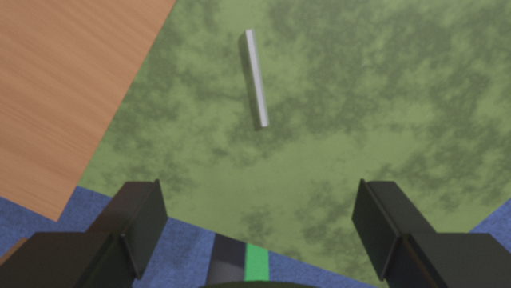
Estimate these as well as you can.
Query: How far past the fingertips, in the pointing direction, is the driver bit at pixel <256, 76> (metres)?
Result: 0.12 m
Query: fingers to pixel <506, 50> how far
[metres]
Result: 0.24 m
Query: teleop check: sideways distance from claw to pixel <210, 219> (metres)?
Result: left by 0.05 m
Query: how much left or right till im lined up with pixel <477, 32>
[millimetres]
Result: right by 167 mm
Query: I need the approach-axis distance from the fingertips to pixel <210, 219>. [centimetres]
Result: 13 cm
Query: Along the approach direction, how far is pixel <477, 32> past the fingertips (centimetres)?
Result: 12 cm
